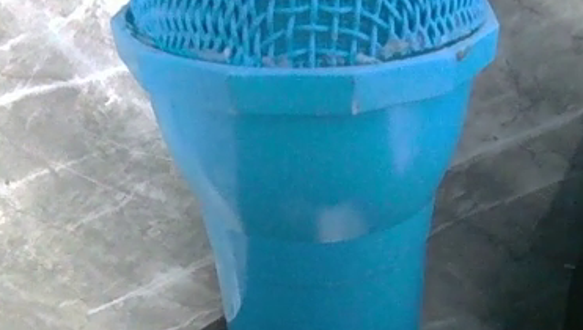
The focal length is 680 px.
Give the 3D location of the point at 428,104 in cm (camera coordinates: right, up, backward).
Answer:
(1.7, 0.7, -8.1)

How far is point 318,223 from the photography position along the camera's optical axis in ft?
0.29

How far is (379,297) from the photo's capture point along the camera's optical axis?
0.330 ft

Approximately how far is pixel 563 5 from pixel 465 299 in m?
0.06

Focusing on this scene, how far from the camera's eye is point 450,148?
0.299 feet

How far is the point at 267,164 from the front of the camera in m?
0.08

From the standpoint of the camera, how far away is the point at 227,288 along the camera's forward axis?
0.356ft

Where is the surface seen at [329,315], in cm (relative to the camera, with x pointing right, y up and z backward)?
(0.6, -2.2, -10.0)

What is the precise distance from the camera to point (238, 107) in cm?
7.8

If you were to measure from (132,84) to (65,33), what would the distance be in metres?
0.01

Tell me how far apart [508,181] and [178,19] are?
0.08 m

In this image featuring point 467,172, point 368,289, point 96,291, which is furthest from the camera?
point 96,291

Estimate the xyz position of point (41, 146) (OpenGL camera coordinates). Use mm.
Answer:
(-46, 3, -138)

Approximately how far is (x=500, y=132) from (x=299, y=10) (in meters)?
0.06

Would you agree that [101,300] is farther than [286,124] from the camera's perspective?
Yes

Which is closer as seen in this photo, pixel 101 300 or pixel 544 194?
pixel 544 194

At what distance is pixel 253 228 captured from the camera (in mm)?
92

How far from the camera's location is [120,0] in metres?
0.12

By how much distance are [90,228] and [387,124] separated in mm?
85

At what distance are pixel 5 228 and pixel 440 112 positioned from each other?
101 mm

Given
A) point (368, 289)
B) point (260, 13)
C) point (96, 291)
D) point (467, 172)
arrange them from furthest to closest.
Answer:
point (96, 291) > point (467, 172) > point (368, 289) > point (260, 13)

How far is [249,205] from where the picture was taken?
89 millimetres

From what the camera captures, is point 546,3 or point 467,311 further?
point 467,311
